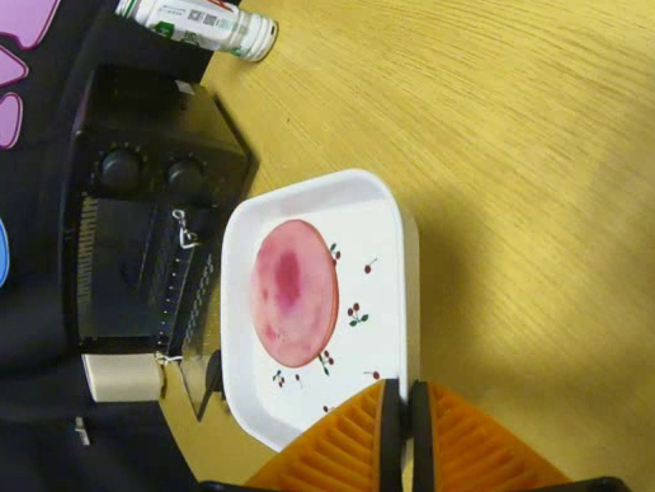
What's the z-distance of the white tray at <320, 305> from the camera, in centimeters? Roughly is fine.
20 cm.
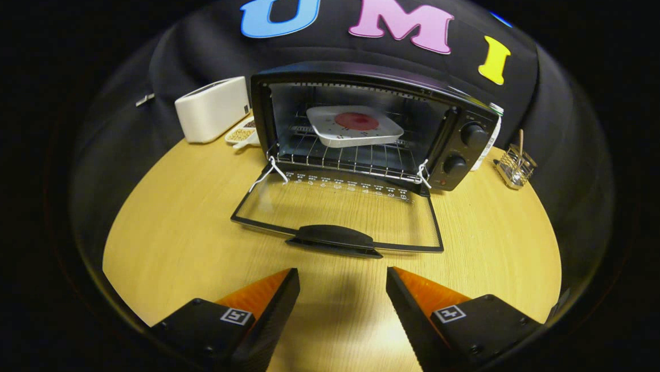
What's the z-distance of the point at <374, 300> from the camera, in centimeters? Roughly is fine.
18 cm.
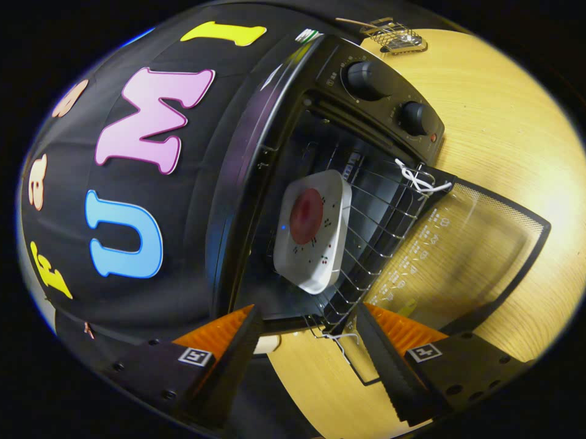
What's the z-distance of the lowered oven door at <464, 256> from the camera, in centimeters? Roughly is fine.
15 cm.
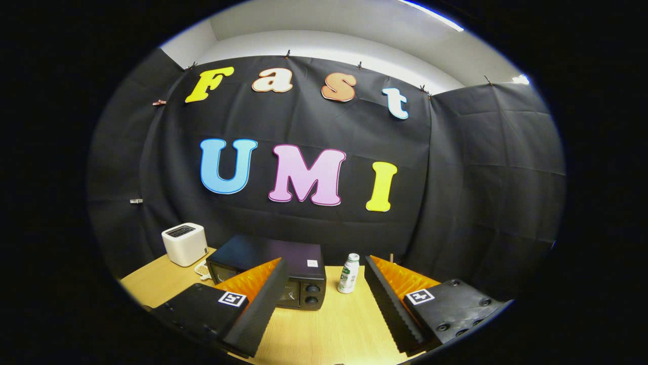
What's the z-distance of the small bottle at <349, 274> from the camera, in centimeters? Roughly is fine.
46 cm.
